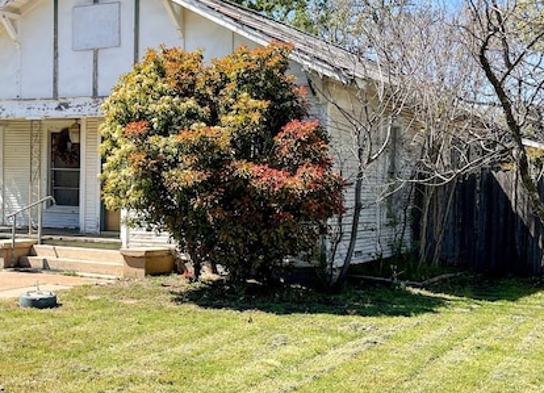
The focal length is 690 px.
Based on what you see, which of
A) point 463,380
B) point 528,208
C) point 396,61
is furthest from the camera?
point 528,208

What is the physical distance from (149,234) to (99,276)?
3.85 ft

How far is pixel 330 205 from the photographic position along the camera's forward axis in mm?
9097

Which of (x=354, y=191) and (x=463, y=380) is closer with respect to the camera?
(x=463, y=380)

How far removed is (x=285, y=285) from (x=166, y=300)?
2.00 meters

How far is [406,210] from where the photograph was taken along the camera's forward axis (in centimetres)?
1322

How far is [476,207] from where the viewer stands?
1371 cm

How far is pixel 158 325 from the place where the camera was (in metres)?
7.64

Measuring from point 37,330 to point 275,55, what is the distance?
492 centimetres

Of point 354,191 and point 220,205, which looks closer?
point 220,205

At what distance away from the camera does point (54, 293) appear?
29.7 feet

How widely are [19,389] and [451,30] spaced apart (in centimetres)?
692

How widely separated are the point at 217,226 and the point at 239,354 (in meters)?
2.85

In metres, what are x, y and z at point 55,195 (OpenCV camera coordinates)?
(-4.88, -0.03, 15.26)

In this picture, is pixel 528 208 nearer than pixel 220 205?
No

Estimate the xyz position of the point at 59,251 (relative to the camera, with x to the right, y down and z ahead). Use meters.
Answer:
(-3.91, 1.02, 12.46)

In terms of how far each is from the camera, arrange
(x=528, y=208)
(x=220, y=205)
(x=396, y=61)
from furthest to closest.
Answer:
(x=528, y=208)
(x=396, y=61)
(x=220, y=205)

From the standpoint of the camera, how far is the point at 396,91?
33.5 ft

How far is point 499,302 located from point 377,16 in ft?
17.4

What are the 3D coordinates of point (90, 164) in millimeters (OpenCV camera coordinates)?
(-3849, -667, 14355)

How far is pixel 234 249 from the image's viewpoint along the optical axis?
371 inches

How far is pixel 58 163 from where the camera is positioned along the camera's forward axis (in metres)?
15.1

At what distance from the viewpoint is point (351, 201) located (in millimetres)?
11953
